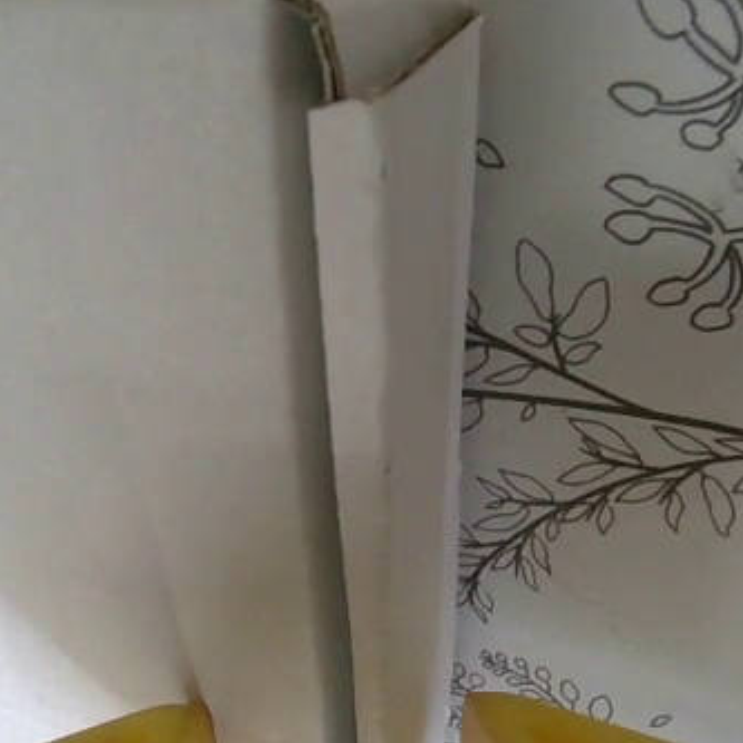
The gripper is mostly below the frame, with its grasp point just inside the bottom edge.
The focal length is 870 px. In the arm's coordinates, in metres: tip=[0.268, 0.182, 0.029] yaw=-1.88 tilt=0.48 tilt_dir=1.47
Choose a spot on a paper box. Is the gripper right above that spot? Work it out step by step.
Paper box: pixel (34, 311)
Where the gripper would land: (341, 728)
Gap right in the picture ≈ -0.034 m
Gap up in the picture ≈ 0.043 m
Picture right, in the arm's axes = (cos(yaw), sin(yaw)) = (cos(-1.88), sin(-1.88)) = (-0.304, -0.953)
Picture up, in the arm's axes = (-sin(yaw), cos(yaw)) = (0.953, -0.304)
Move = gap right · picture right + gap up · picture up = -0.034 · (-0.304, -0.953) + 0.043 · (0.953, -0.304) = (0.051, 0.019) m
New position = tip + move = (0.268, 0.182) + (0.051, 0.019) = (0.319, 0.201) m
Distance to move = √(0.051² + 0.019²) = 0.054 m
Lined up (within 0.02 m)? 0.054 ≥ 0.02, so no
